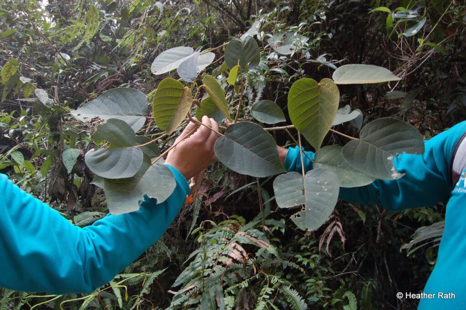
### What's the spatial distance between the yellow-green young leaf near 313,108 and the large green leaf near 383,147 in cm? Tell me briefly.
Straight line: 14.4 cm.

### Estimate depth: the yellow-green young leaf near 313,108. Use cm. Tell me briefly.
I'd say 65.4 cm.

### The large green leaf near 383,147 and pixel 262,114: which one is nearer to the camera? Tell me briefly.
The large green leaf near 383,147, it seems.

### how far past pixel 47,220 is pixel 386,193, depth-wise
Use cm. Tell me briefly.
It's 24.5 cm deeper.

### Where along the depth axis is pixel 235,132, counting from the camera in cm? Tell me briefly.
The camera is 70.9 cm from pixel 235,132.

